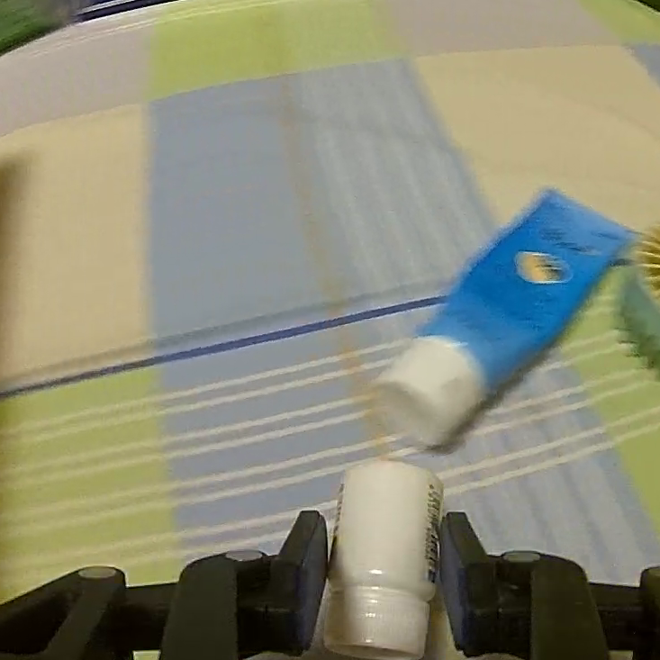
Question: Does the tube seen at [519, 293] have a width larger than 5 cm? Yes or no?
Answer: no

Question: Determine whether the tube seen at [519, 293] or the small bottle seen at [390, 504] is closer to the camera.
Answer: small bottle

